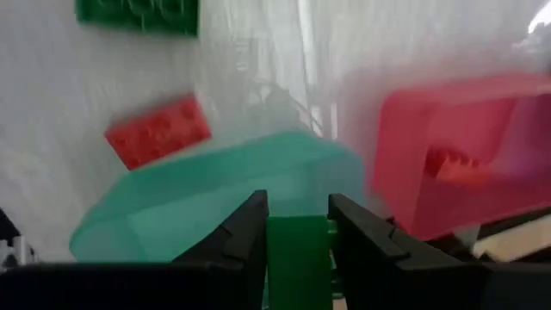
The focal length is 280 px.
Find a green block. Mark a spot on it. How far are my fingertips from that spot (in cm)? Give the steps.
Where the fingertips would meet: at (301, 202), depth ~ 10.9 cm
Green block: at (297, 259), depth ~ 7.8 cm
Ahead = object depth - fingertip depth = 7.8 - 10.9 = -3.1 cm
Right of the fingertips ~ -0.4 cm
Down from the fingertips ~ 1.1 cm
Total distance = sqrt(ahead**2 + right**2 + down**2) = sqrt((-3.1)**2 + (-0.4)**2 + 1.1**2) = 3.3 cm
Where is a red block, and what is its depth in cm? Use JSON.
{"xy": [456, 166], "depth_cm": 27.2}
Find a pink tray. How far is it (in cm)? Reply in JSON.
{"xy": [448, 146], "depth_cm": 29.4}
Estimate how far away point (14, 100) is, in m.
0.178
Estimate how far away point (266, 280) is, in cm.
8.1
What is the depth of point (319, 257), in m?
0.078
